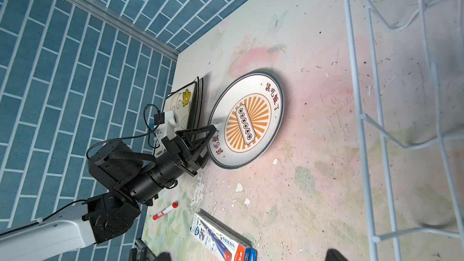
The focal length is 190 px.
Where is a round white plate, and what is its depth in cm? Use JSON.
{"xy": [247, 113], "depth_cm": 40.9}
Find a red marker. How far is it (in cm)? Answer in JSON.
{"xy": [174, 205], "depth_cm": 56.4}
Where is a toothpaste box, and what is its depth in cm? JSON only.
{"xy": [230, 250], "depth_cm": 36.1}
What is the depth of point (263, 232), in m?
0.335
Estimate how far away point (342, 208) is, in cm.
25.4
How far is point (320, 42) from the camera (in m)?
0.325
